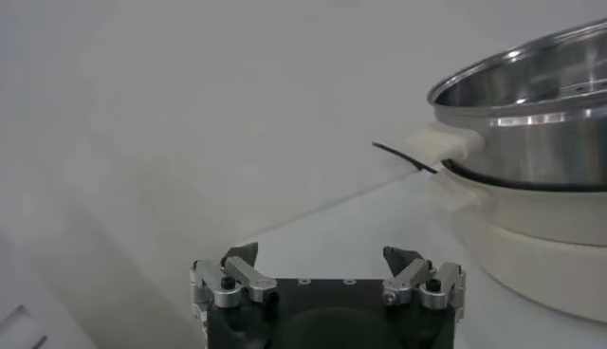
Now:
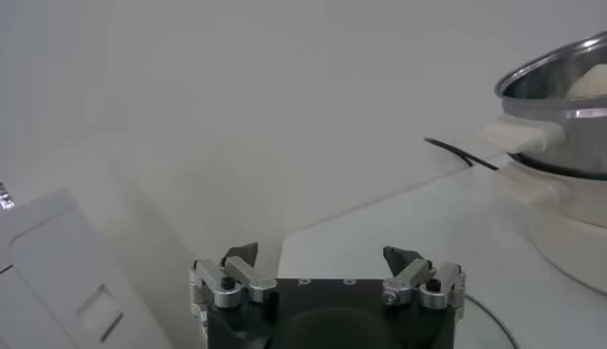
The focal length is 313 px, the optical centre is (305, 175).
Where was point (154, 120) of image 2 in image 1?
[87, 123]
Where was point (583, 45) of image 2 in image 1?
[508, 55]
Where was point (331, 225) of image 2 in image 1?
[281, 231]
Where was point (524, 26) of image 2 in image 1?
[464, 35]
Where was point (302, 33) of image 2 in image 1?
[246, 34]
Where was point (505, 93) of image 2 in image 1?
[437, 100]
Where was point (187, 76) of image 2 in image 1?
[123, 76]
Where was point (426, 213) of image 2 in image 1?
[373, 218]
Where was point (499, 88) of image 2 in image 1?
[432, 96]
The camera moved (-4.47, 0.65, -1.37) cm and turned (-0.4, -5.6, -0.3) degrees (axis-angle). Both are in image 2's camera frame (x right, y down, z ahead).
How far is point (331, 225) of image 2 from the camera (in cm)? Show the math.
Same point in image 1: (281, 231)
Lens distortion: small
Corrected for the turn = (281, 231) rotated by (0.4, 5.6, 0.3) degrees = (311, 229)
Disparity in x = 311 - 331 = -20 px
Pixels from centre = 311 - 305 = 6 px
Depth = (focal length * move right - pixels from centre * move ahead) / disparity = (313 * (-4.47) - 6 * (-1.37)) / (-20) = (-1399.11 - (-8.22)) / (-20) = -1390.89 / (-20) = 69.5 cm
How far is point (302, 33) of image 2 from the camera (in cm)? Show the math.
Same point in image 1: (246, 34)
Lens distortion: small
Corrected for the turn = (246, 34) rotated by (0.4, 5.6, 0.3) degrees = (278, 33)
Disparity in x = 278 - 302 = -24 px
Pixels from centre = 278 - 305 = -27 px
Depth = (focal length * move right - pixels from centre * move ahead) / disparity = (313 * (-4.47) - (-27) * (-1.37)) / (-24) = (-1399.11 - 36.99) / (-24) = -1436.1 / (-24) = 59.8 cm
